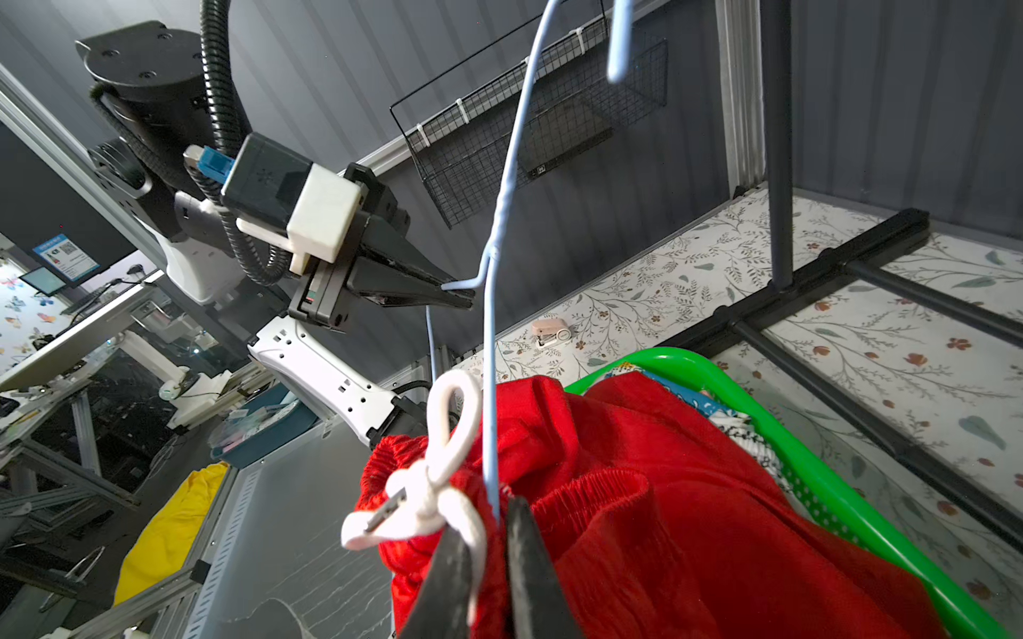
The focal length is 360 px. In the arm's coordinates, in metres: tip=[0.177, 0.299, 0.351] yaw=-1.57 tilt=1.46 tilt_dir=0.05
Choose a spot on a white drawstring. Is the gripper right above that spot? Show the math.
White drawstring: pixel (425, 498)
Going straight down, the gripper lands at: (498, 518)
Gap right in the image ≈ -0.008 m
Gap up in the image ≈ -0.005 m (measured parallel to the ground, though from here the point appears above the landing spot)
Image right, in the arm's axes = (cos(yaw), sin(yaw)) = (cos(-1.57), sin(-1.57)) = (0.001, -1.000)
Image up, in the arm's axes = (-sin(yaw), cos(yaw)) = (1.000, 0.001)
Move = gap right · image right + gap up · image up = -0.008 · (0.001, -1.000) + (-0.005) · (1.000, 0.001) = (-0.005, 0.008) m
Target = tip + move = (0.177, 0.299) + (-0.005, 0.008) = (0.172, 0.307) m
Length of the move = √((-0.005)² + 0.008²) = 0.009 m
Lined up (within 0.02 m)? 0.009 < 0.02, so yes
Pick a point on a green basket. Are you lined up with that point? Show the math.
Green basket: pixel (829, 486)
Going straight down, the gripper lands at: (498, 518)
Gap right in the image ≈ 0.161 m
Gap up in the image ≈ 0.104 m
Image right, in the arm's axes = (cos(yaw), sin(yaw)) = (cos(-1.57), sin(-1.57)) = (0.001, -1.000)
Image up, in the arm's axes = (-sin(yaw), cos(yaw)) = (1.000, 0.001)
Move = gap right · image right + gap up · image up = 0.161 · (0.001, -1.000) + 0.104 · (1.000, 0.001) = (0.104, -0.161) m
Target = tip + move = (0.177, 0.299) + (0.104, -0.161) = (0.281, 0.138) m
Length of the move = √(0.104² + (-0.161)²) = 0.192 m
Lined up (within 0.02 m)? 0.192 ≥ 0.02, so no
